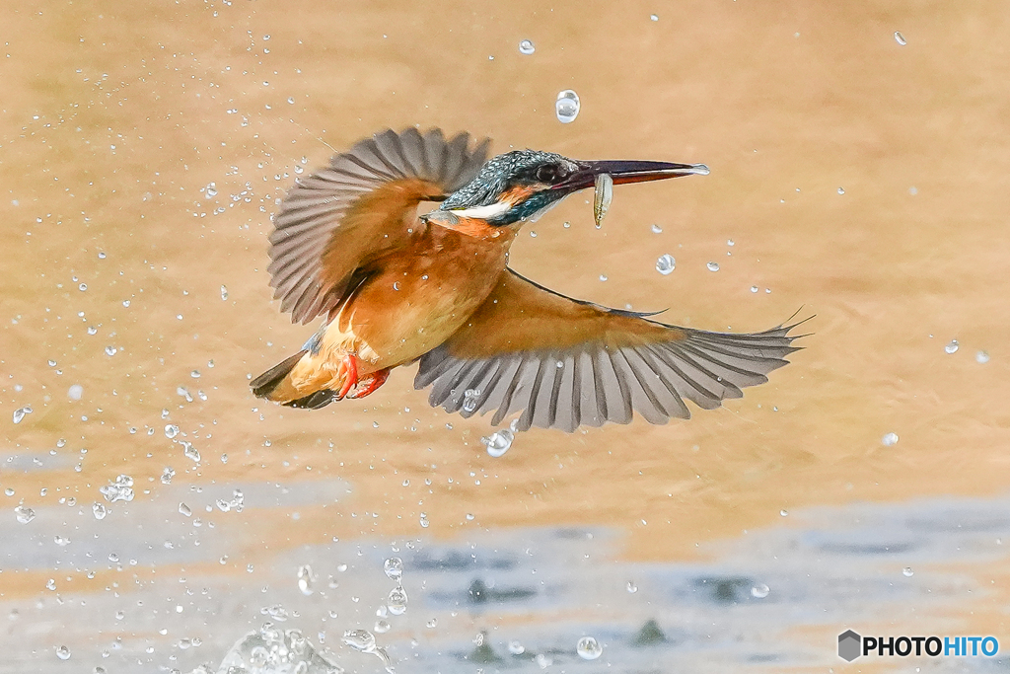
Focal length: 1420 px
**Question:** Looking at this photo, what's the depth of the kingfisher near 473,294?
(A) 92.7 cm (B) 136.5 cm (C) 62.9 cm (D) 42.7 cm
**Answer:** D

